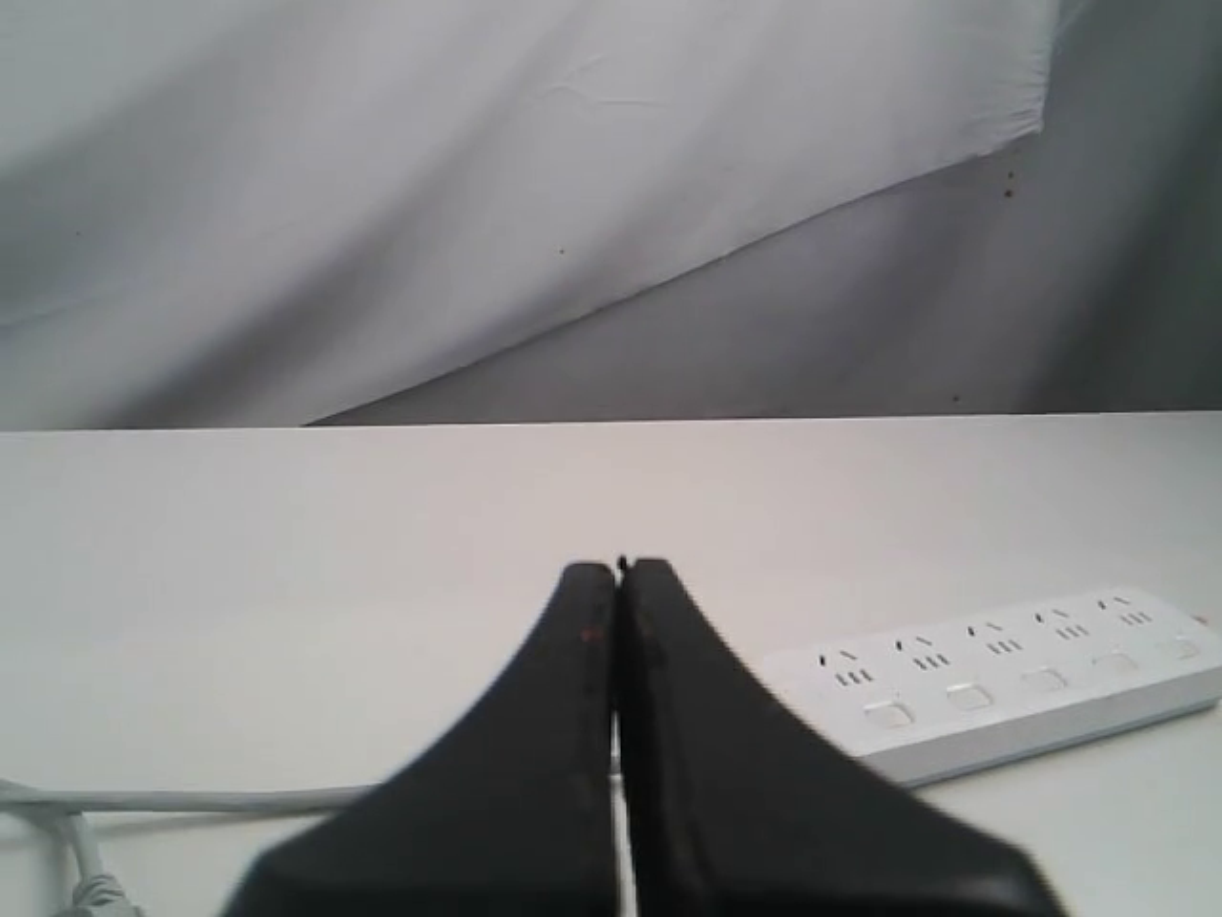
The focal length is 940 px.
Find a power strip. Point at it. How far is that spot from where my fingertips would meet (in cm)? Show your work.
Where the fingertips would meet: at (620, 666), depth ≈ 12.0 cm
Power strip: at (1011, 690), depth ≈ 41.6 cm
Forward = object depth - fingertip depth = 41.6 - 12.0 = 29.6 cm
Right of the fingertips ≈ 17.5 cm
Down from the fingertips ≈ 8.8 cm
Distance = sqrt(forward^2 + right^2 + down^2) = sqrt(29.6^2 + 17.5^2 + 8.8^2) = 35.5 cm
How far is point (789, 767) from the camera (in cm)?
7.0
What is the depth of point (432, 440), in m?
0.684
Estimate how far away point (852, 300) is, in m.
1.006
